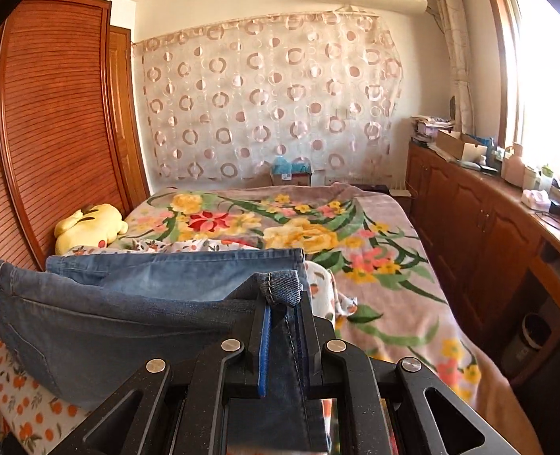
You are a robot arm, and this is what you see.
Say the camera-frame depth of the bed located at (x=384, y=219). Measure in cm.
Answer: 100
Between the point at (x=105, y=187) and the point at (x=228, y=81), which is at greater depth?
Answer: point at (x=228, y=81)
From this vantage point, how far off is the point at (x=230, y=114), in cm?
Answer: 181
